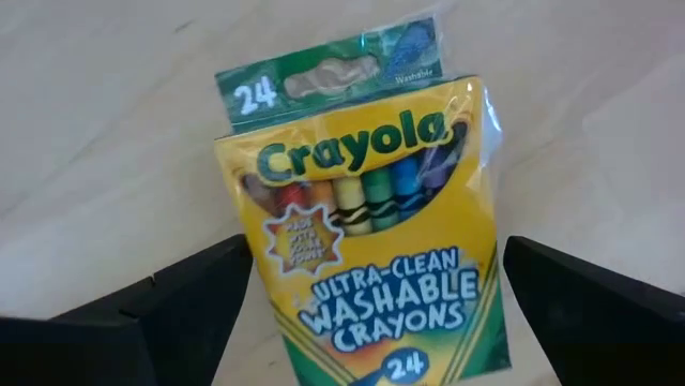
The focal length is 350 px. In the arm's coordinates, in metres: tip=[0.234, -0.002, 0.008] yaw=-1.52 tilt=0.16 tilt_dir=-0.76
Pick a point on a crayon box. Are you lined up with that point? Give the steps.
Crayon box: pixel (370, 214)
Going straight down, the gripper lands at: (377, 257)
Error right in the picture ≈ -0.004 m
Error up in the picture ≈ 0.017 m
Picture right, in the arm's axes = (cos(yaw), sin(yaw)) = (cos(-1.52), sin(-1.52)) = (0.051, -0.999)
Picture up, in the arm's axes = (-sin(yaw), cos(yaw)) = (0.999, 0.051)
Move = error right * picture right + error up * picture up = -0.004 * (0.051, -0.999) + 0.017 * (0.999, 0.051) = (0.017, 0.005) m
New position = tip + move = (0.234, -0.002) + (0.017, 0.005) = (0.251, 0.003) m
Length of the move = sqrt(0.017^2 + 0.005^2) = 0.018 m
Lined up (within 0.02 m)? 0.018 < 0.02, so yes
